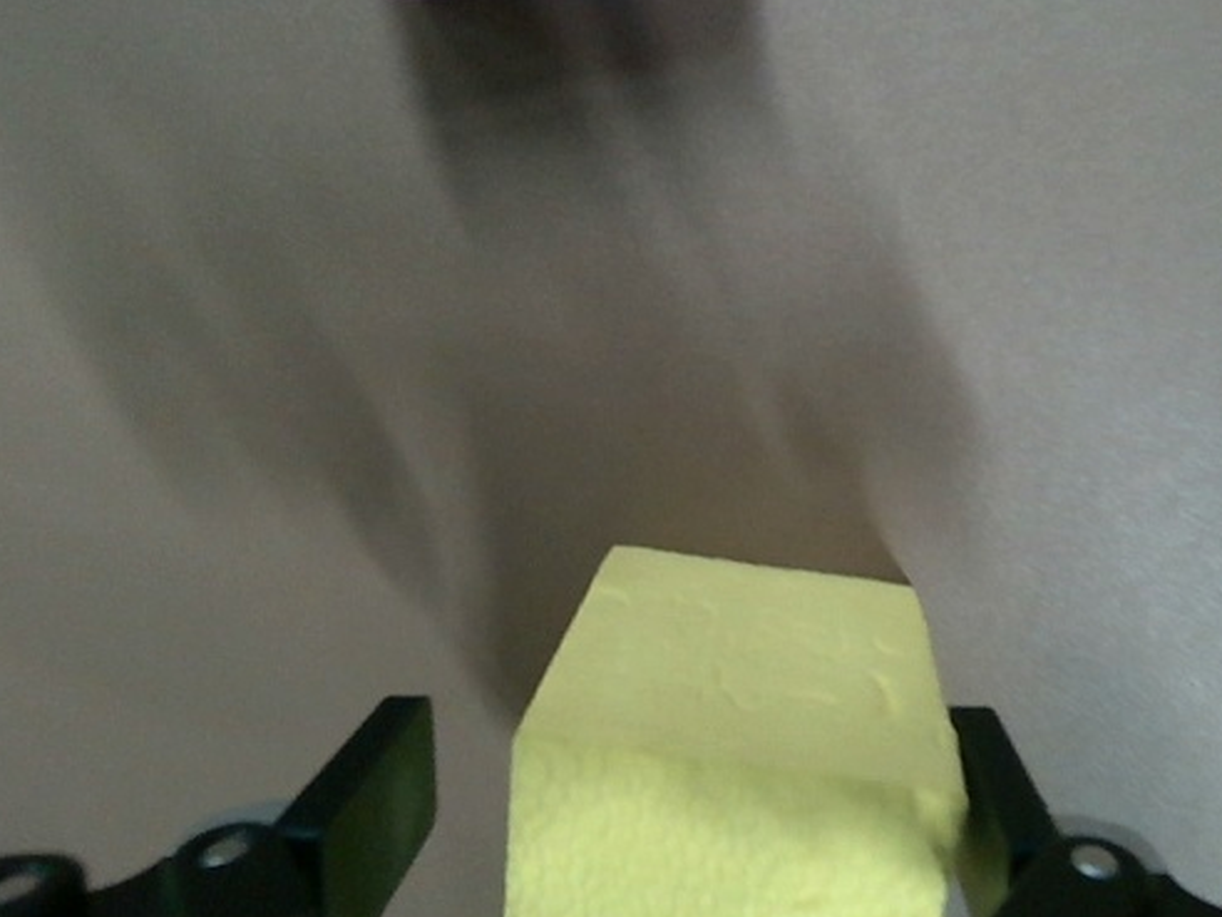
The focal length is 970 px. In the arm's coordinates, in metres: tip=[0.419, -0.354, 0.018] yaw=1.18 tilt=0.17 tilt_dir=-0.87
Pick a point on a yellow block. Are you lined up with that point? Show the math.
Yellow block: pixel (738, 786)
Spot straight below the gripper: (690, 762)
Offset right in the picture ≈ 0.012 m
Offset up in the picture ≈ 0.023 m, after correcting for the viewing angle (in raw pixels, the point is below the landing spot)
Picture right, in the arm's axes = (cos(yaw), sin(yaw)) = (cos(1.18), sin(1.18)) = (0.381, 0.925)
Picture up, in the arm's axes = (-sin(yaw), cos(yaw)) = (-0.925, 0.381)
Move = offset right × picture right + offset up × picture up = 0.012 × (0.381, 0.925) + 0.023 × (-0.925, 0.381) = (-0.017, 0.020) m
Goal = tip + move = (0.419, -0.354) + (-0.017, 0.020) = (0.402, -0.334) m
Distance to move = √((-0.017)² + 0.020²) = 0.026 m
Lined up (within 0.02 m)? 0.026 ≥ 0.02, so no
